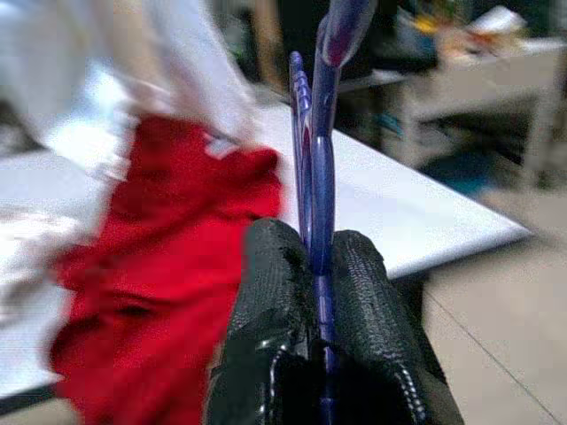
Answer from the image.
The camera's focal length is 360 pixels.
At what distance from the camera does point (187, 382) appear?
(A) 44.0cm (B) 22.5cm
(B)
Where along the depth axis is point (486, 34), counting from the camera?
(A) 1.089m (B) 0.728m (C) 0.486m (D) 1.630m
(A)
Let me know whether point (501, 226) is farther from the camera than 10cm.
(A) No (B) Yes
(B)
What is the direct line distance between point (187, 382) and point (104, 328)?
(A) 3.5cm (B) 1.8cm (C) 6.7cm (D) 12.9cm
(C)
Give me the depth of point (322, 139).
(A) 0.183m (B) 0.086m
(B)
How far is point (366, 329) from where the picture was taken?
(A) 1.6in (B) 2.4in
(B)
